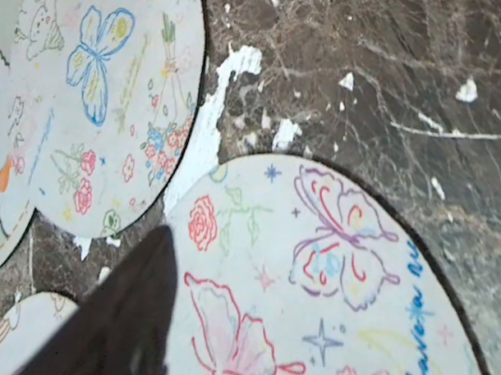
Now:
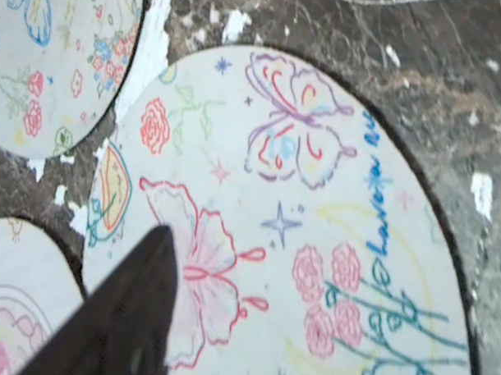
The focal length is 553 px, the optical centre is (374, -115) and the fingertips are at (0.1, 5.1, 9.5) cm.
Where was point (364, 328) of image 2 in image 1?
out of view
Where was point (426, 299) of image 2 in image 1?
out of view
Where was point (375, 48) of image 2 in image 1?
[421, 177]
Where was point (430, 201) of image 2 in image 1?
[470, 340]
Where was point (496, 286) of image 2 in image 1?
out of view
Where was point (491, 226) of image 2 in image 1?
out of view
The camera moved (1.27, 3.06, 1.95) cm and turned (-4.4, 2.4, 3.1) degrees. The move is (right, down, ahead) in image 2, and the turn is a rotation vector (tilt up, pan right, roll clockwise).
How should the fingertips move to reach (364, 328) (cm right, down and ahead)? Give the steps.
Same point in image 1: out of view, so can't triangulate
Depth ≈ 17.5 cm
Right of the camera ≈ -0.3 cm
Down from the camera ≈ 13.1 cm
From the fingertips = (right, down, depth) - fingertips = (-0.3, 13.1, 17.5) - (0.1, 5.1, 9.5) = (-0.4, 8.0, 8.0) cm
If I closed now, would that point be between the fingertips? no
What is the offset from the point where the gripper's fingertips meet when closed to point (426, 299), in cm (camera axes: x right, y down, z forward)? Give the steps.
Same point in image 1: out of view, so can't triangulate
Depth ≈ 16.5 cm
Right of the camera ≈ 1.5 cm
Down from the camera ≈ 11.5 cm
From the fingertips = (right, down, depth) - fingertips = (1.5, 11.5, 16.5) - (0.1, 5.1, 9.5) = (1.4, 6.4, 7.0) cm
If I closed now, would that point be between the fingertips? no
